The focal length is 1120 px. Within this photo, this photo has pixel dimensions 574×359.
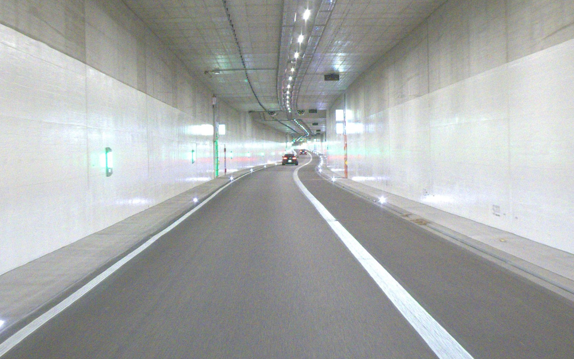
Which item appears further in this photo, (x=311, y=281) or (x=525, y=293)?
(x=311, y=281)

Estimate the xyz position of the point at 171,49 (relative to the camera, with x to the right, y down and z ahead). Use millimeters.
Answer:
(-3508, -3941, 34115)

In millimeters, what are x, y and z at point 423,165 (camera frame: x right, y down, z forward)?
(4081, -411, 33621)

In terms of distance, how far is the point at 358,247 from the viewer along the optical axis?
1761 cm

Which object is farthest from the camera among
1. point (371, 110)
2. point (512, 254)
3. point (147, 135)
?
point (371, 110)

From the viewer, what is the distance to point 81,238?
713 inches

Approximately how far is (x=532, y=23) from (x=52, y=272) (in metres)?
9.36

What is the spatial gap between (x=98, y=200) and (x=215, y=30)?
43.6ft

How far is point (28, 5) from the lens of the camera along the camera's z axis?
1470 centimetres

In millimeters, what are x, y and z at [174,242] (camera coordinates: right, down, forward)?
(-1851, 1022, 18521)

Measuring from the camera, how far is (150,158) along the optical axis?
2798 cm

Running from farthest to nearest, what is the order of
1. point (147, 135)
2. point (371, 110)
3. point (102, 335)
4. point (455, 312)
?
point (371, 110)
point (147, 135)
point (455, 312)
point (102, 335)

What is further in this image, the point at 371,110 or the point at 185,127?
the point at 371,110

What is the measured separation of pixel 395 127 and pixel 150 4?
17042 millimetres

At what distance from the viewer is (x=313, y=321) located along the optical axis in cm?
995

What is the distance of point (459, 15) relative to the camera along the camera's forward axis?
2631 centimetres

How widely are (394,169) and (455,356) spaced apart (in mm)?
33641

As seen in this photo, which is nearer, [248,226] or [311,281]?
[311,281]

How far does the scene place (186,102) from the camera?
39.3m

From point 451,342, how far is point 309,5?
18859 mm

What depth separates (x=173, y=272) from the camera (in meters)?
14.1

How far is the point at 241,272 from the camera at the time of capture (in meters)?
13.8

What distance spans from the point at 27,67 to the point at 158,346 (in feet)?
22.7
